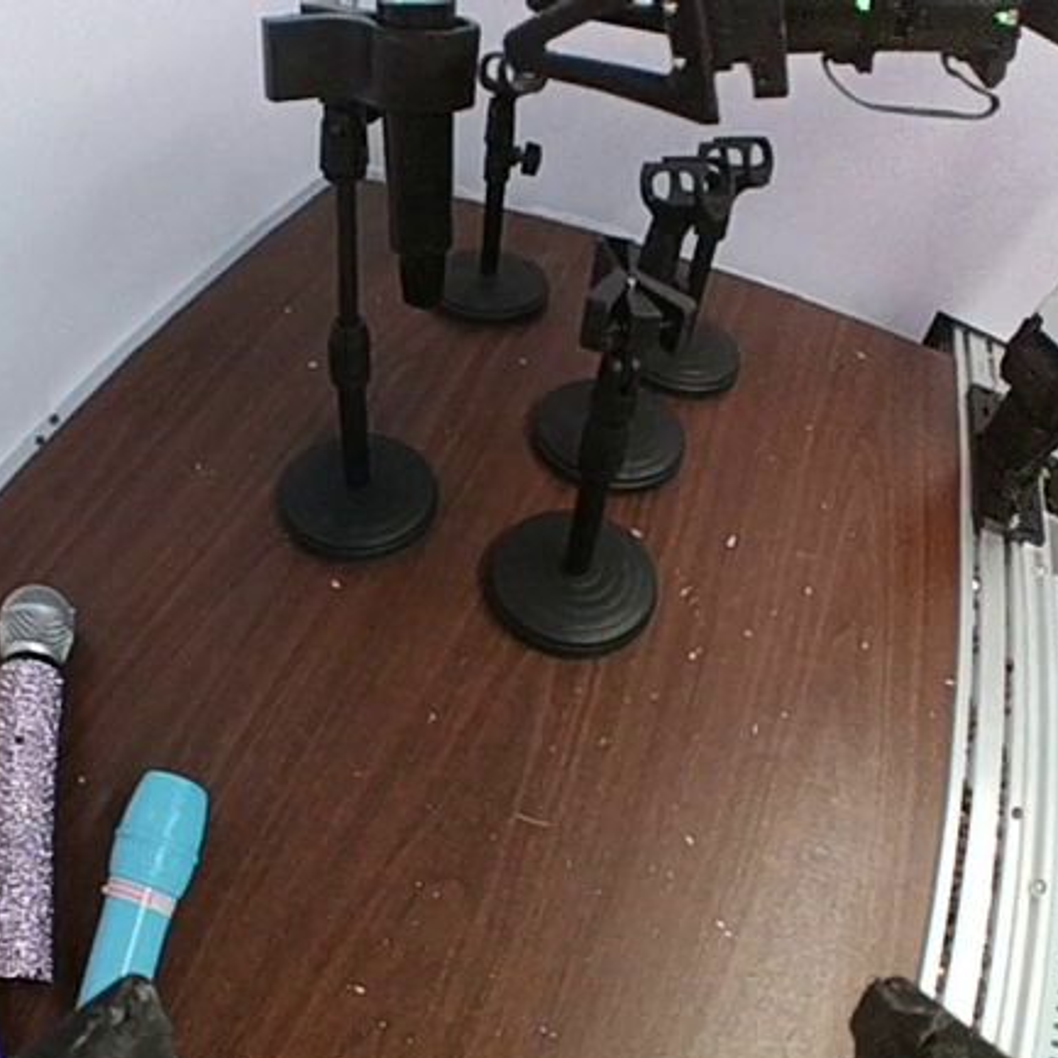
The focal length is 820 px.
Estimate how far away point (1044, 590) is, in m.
0.565
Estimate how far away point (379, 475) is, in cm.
55.2
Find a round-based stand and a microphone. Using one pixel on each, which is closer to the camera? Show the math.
Round-based stand: pixel (340, 524), depth ≈ 52.8 cm
Microphone: pixel (160, 831), depth ≈ 37.9 cm
Depths: 37.9 < 52.8
Closer: microphone
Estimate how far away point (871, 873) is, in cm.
43.0
